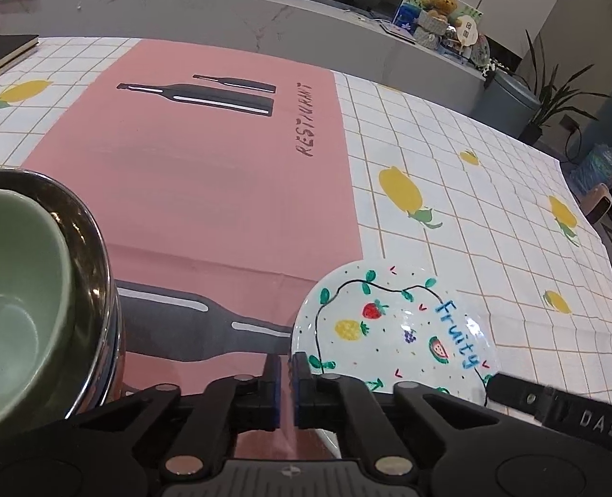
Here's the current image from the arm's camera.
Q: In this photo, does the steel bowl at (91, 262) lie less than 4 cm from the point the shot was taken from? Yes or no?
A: No.
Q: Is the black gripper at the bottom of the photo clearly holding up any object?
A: No, the gripper doesn't appear to be holding anything up.
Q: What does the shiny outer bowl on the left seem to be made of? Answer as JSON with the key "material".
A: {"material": "metal"}
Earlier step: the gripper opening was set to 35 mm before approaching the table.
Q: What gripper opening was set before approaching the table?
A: The gripper opening was set to 35 mm.
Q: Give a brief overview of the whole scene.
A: A table is covered with a white grid cloth patterned with lemons and a pink section printed with dark bottles. On it are nested bowls at the left and a white plate decorated with fruit, with a black gripper in the foreground. A potted plant and a cluttered surface are visible in the background.
